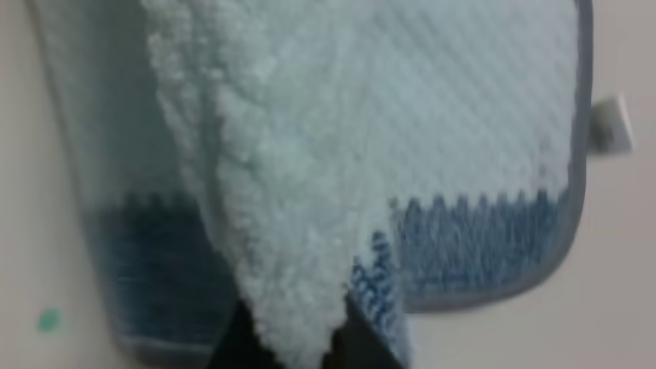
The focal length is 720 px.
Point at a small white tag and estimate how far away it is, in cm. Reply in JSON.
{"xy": [613, 122], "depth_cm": 24.6}
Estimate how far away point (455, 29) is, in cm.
23.9
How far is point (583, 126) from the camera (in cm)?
25.0
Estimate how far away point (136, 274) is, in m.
0.239
